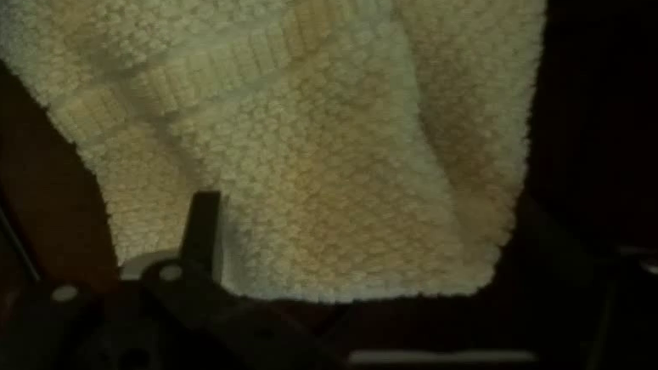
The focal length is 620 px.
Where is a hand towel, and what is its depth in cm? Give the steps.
Pixel: (263, 77)
Edge pixels: (6, 67), (537, 67)
Apparent size = 537 − 6 = 531 px
True size ≈ 15.3 cm
Depth = focal length × true size ÷ apparent size = 620 × 15.3 ÷ 531 = 17.9 cm
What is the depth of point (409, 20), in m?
0.164
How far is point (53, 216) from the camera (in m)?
0.229
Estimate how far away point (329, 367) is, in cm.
8.6
